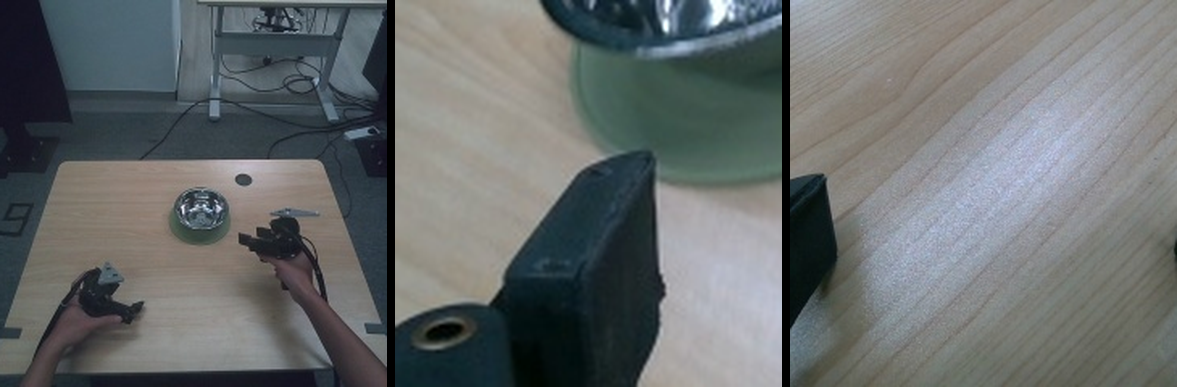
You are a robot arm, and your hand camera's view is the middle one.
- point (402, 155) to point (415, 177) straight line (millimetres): 18
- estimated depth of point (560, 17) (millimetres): 226
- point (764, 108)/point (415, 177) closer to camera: point (764, 108)
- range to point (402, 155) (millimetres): 309
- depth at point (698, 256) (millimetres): 206
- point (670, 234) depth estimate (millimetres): 216
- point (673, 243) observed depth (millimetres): 213
